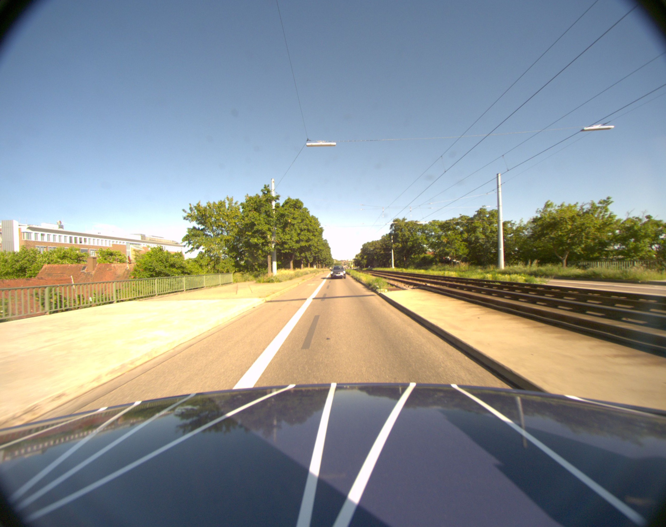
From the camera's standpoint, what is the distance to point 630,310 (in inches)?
235

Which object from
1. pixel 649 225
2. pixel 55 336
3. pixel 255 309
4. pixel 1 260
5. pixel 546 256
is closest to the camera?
pixel 55 336

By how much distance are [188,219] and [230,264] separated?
816 cm

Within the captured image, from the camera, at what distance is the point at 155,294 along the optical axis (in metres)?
13.3

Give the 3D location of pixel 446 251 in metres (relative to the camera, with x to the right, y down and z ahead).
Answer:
(17.01, -2.25, 35.29)

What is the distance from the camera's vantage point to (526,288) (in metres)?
11.1

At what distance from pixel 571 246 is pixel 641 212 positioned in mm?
8938

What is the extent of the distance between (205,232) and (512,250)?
41986 mm

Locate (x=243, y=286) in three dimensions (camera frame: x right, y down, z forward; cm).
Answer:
(-724, 163, 1869)

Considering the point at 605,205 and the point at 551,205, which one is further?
the point at 551,205

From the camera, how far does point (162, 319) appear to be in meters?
7.35

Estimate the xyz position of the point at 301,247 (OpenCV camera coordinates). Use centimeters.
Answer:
(-507, -283, 3602)

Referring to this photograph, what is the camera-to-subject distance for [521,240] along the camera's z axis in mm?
30526

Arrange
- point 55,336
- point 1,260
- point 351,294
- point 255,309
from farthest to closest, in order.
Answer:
point 1,260, point 351,294, point 255,309, point 55,336

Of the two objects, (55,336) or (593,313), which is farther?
(593,313)

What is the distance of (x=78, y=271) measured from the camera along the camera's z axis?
92.2 feet

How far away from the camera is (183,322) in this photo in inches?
273

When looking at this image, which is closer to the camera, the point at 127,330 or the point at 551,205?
the point at 127,330

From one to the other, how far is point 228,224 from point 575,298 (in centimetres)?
3034

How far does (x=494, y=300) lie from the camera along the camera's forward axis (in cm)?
869

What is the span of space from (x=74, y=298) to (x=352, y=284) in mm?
15885

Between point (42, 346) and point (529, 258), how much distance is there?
39186 millimetres

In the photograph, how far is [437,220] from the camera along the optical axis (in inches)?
2096
